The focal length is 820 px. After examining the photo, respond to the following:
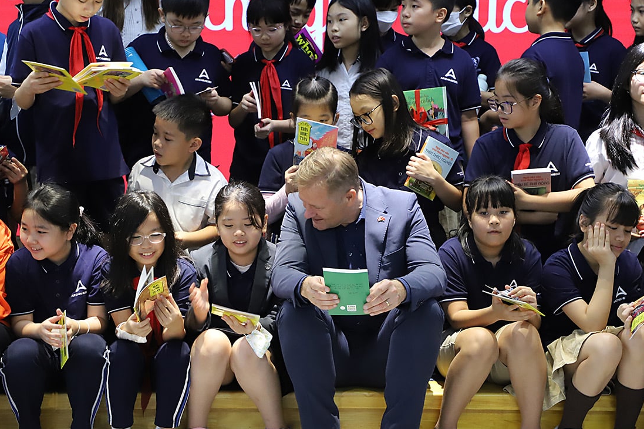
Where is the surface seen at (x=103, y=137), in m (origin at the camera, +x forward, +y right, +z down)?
(3.74, -0.99, -0.35)

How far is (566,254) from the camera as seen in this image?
10.8 feet

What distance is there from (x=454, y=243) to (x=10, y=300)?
5.80 feet

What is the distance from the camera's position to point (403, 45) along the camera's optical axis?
420cm

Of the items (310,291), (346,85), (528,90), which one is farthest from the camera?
(346,85)

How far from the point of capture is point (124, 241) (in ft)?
10.5

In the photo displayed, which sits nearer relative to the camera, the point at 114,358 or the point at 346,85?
the point at 114,358

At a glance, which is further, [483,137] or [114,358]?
[483,137]

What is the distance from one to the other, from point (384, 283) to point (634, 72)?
1773 mm

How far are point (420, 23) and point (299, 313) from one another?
1853 mm

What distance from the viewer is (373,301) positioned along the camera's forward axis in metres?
2.77

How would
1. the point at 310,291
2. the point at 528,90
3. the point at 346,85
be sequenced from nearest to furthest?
the point at 310,291, the point at 528,90, the point at 346,85

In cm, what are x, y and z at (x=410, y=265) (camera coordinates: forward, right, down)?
(305, 33, 19)

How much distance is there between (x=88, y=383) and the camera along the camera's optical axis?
9.99 ft

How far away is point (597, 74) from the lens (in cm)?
436

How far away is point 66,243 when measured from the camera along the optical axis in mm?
3224

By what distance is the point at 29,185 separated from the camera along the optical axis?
3.99m

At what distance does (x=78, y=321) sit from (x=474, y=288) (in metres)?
1.55

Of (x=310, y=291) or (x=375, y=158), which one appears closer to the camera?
(x=310, y=291)

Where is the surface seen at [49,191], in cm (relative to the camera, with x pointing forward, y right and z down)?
(315, -104, -9)

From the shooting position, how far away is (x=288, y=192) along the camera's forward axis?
3.69 meters

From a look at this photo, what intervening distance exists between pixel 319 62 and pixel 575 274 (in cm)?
181

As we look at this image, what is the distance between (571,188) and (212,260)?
160 centimetres
